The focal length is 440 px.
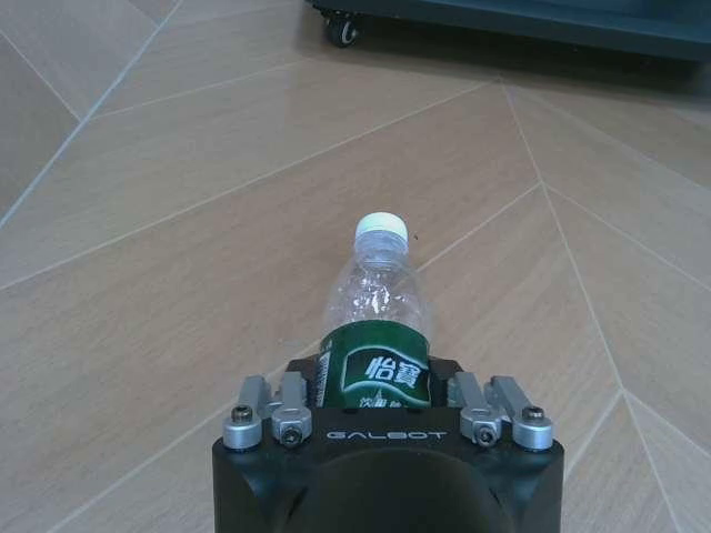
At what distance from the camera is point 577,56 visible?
1.971ft

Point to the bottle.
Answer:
(376, 315)

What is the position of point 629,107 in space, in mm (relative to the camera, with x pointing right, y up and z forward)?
(339, 197, 521)

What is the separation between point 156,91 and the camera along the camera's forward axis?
0.404 meters

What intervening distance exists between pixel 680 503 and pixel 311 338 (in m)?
0.213

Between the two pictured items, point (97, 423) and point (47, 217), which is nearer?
point (97, 423)

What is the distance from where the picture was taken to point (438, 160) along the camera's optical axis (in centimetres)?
39.4

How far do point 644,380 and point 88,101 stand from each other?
482 millimetres

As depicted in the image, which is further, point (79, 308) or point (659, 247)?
point (659, 247)

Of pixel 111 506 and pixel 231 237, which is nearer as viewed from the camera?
pixel 111 506

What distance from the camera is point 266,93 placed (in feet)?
1.404

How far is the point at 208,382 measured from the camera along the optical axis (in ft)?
0.756

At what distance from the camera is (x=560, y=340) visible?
0.282 metres

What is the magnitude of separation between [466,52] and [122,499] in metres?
0.585

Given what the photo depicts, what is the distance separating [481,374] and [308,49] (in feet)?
1.392

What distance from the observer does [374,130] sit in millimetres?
411

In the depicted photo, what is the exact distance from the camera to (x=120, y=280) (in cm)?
26.4

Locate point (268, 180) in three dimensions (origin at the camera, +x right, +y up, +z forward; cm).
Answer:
(-6.4, 7.0, 34.3)
